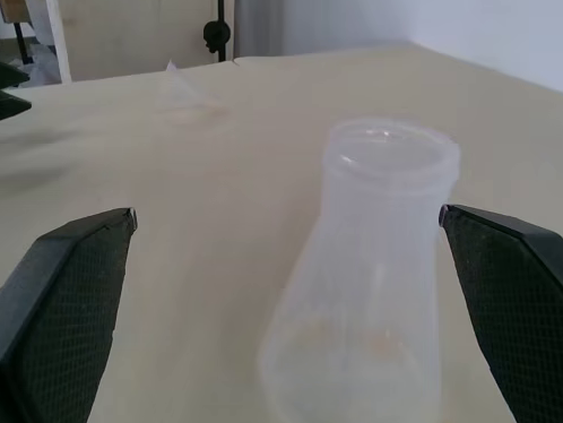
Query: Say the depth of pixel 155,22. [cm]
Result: 87.3 cm.
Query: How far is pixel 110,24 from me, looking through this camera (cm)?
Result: 84.3 cm.
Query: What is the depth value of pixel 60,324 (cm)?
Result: 6.4 cm.
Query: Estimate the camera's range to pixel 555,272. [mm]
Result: 67 mm.
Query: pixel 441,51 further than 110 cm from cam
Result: No.
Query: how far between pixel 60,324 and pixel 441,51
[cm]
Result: 84.8 cm.
